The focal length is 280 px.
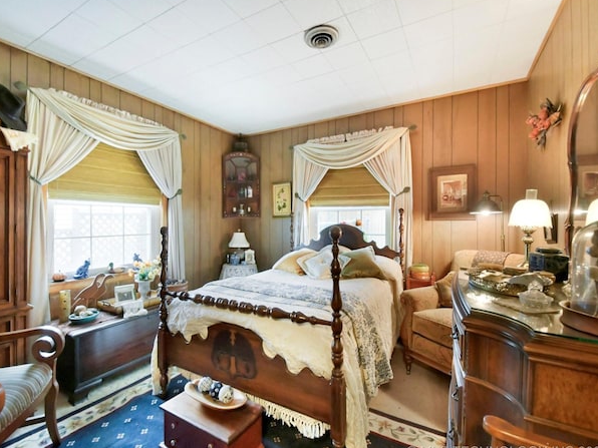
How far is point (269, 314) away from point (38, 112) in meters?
2.67

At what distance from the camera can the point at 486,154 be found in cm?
314

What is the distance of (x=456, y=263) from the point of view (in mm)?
3098

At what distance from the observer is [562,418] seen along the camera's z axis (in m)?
0.72

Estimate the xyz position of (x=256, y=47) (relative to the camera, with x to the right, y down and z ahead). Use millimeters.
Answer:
(-366, -1502, 2343)

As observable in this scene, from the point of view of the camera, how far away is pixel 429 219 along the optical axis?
11.3 feet

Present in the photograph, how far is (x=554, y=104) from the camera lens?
2113 millimetres

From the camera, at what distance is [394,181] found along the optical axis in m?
3.49

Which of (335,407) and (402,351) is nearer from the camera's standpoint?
(335,407)

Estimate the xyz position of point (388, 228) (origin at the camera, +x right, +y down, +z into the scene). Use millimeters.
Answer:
(1193, 56, 3710)

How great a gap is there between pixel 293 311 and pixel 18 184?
2.20 meters

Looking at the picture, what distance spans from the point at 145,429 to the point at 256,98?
3309 mm

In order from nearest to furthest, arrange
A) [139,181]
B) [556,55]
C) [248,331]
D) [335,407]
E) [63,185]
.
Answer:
[335,407]
[248,331]
[556,55]
[63,185]
[139,181]

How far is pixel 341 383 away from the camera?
57.2 inches

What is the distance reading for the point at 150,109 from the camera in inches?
131

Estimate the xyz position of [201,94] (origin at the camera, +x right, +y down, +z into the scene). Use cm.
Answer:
(-114, -151, 318)

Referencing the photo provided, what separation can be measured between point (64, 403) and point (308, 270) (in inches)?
91.9

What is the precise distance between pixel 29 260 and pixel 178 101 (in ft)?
7.41

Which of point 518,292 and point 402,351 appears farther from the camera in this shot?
point 402,351

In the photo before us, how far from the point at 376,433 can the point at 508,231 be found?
2.51m

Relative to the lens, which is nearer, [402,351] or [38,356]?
[38,356]

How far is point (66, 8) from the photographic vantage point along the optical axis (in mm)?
1861

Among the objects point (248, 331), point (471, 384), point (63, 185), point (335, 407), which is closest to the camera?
point (471, 384)
